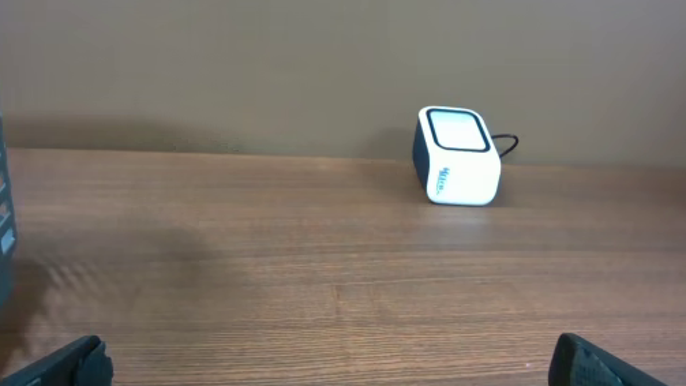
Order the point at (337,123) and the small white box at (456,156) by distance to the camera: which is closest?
I'd say the small white box at (456,156).
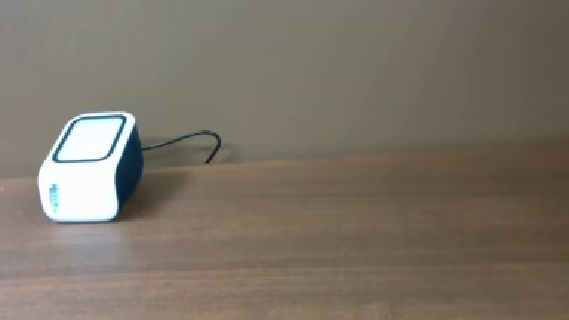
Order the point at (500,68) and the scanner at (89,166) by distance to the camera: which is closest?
I'd say the scanner at (89,166).
